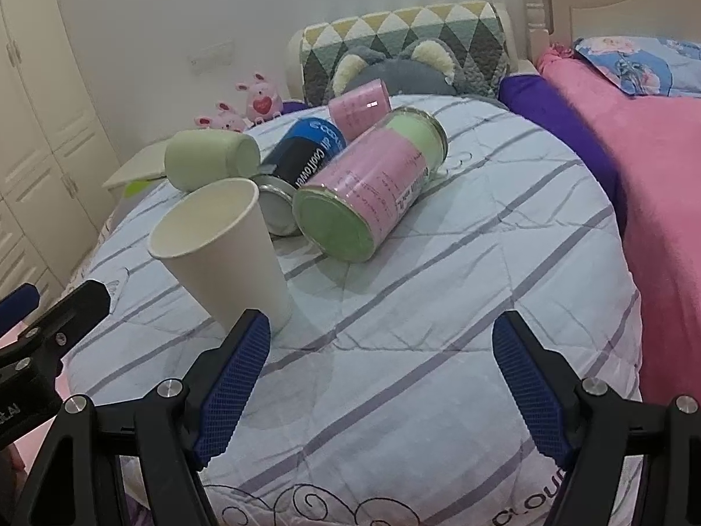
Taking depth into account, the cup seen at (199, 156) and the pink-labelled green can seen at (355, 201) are 240 mm apart.
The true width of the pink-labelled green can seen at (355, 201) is 61 mm.
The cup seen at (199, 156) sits 362 mm from the camera.
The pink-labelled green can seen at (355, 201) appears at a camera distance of 222 mm.
